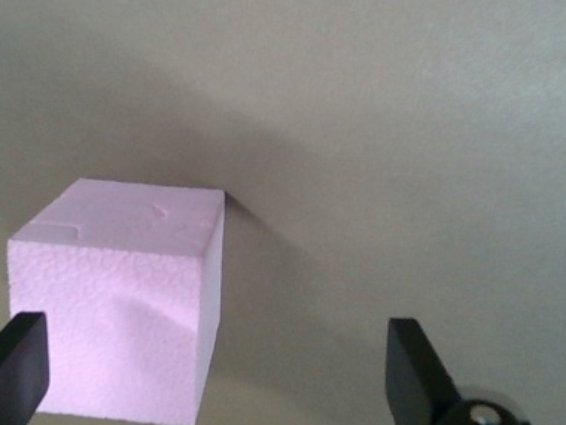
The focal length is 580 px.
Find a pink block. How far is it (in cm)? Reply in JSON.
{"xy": [116, 260], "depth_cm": 17.1}
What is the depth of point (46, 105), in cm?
22.9
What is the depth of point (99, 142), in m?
0.23
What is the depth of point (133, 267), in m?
0.17
